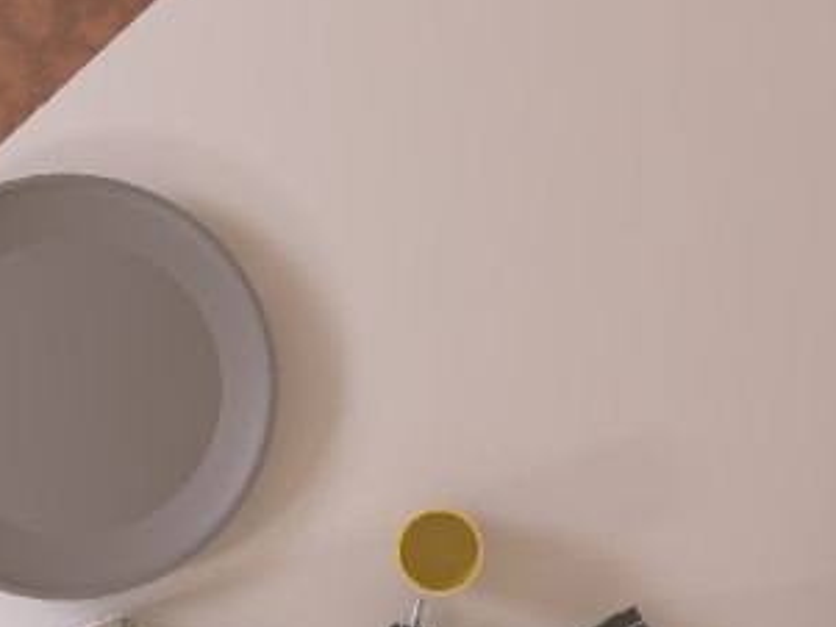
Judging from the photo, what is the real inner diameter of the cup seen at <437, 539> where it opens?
0.046 m.
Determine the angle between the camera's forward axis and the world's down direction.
7 degrees.
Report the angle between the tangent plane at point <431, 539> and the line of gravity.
90 degrees.
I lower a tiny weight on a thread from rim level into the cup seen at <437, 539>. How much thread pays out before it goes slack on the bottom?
0.035 m.
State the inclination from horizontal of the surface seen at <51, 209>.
22 degrees.
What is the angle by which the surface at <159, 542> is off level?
22 degrees.
